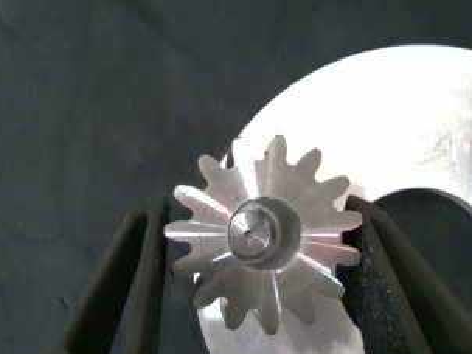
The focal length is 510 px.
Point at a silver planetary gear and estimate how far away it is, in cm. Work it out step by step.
Location: (263, 230)
Opposite edges: (237, 142), (285, 307)
Size in pixels = sqrt((285 - 237)^2 + (307 - 142)^2) = 172 px
True size ≈ 3.7 cm
Depth = focal length * true size / size in pixels = 510 * 3.7 / 172 = 11.0 cm
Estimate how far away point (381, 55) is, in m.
0.153
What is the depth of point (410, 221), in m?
0.160
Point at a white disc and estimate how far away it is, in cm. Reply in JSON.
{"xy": [384, 109], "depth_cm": 15.4}
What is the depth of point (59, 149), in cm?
16.4
